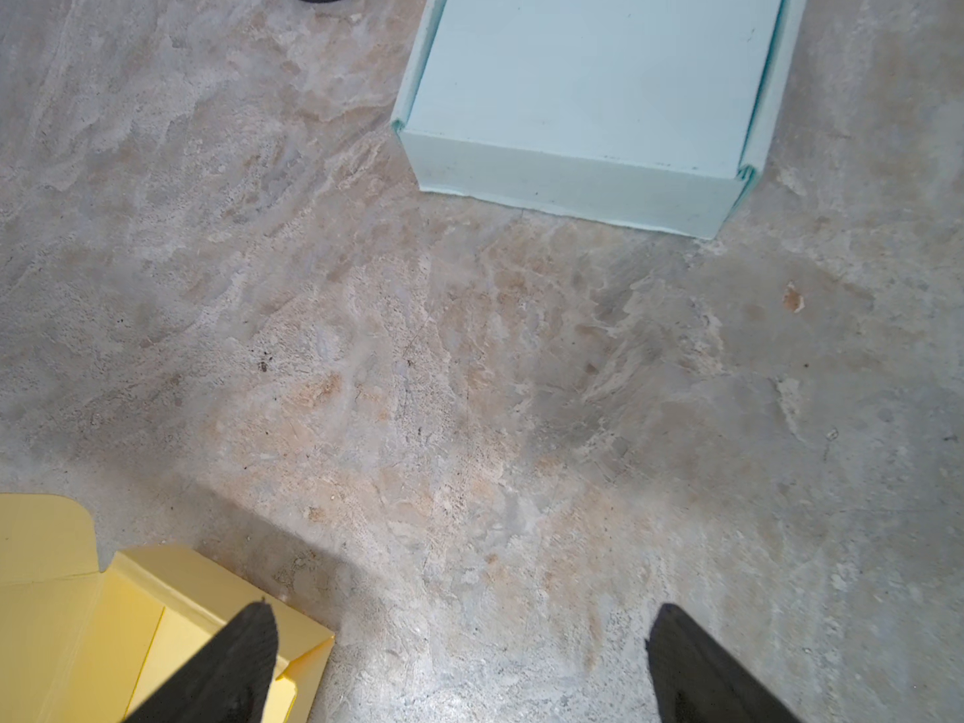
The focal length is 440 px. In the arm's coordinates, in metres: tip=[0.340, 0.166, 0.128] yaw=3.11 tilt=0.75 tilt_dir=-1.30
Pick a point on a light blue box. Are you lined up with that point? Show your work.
Light blue box: at (592, 94)
Where the gripper would land, going straight down: (515, 555)
Error right in the image ≈ 0.046 m
Error up in the image ≈ 0.178 m
Image right, in the arm's axes = (cos(yaw), sin(yaw)) = (cos(3.11), sin(3.11)) = (-1.000, 0.032)
Image up, in the arm's axes = (-sin(yaw), cos(yaw)) = (-0.032, -1.000)
Move = error right × image right + error up × image up = 0.046 × (-1.000, 0.032) + 0.178 × (-0.032, -1.000) = (-0.052, -0.177) m
Goal = tip + move = (0.340, 0.166) + (-0.052, -0.177) = (0.288, -0.011) m
Length of the move = √((-0.052)² + (-0.177)²) = 0.184 m
Lined up (within 0.02 m)? 0.184 ≥ 0.02, so no
